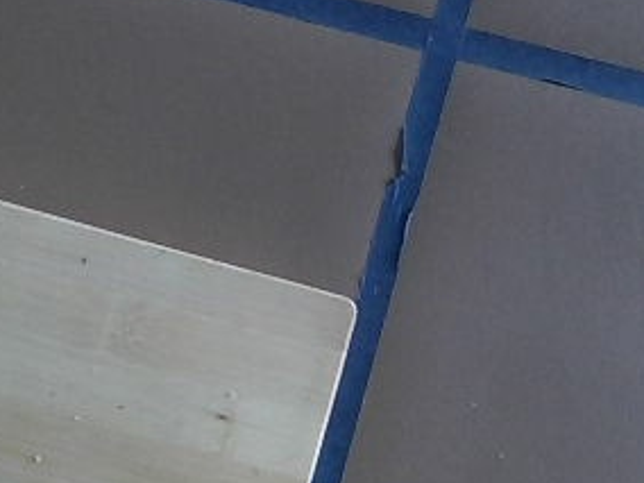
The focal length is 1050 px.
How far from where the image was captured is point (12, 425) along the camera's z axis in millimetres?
307

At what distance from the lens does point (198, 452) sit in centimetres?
30.8

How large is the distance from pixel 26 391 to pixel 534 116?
17.4 centimetres

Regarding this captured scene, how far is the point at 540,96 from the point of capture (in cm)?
32.7

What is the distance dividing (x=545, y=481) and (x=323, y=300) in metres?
0.09

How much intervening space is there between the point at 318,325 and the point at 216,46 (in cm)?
9.1

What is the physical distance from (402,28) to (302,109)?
0.04 metres

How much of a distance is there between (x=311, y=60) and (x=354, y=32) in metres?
0.01

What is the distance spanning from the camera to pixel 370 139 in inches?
12.78

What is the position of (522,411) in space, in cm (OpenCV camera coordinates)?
(6.1, 5.2, 32.0)

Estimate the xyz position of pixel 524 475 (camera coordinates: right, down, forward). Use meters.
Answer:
(0.062, 0.072, 0.319)

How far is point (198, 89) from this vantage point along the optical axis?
325mm

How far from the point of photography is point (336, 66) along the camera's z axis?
326 millimetres

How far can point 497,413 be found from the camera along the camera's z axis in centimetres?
32.0

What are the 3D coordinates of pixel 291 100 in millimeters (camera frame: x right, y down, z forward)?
(-10, -43, 325)

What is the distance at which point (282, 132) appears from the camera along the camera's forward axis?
0.32m

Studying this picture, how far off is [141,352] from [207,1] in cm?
10.9

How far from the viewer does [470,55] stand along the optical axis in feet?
1.07
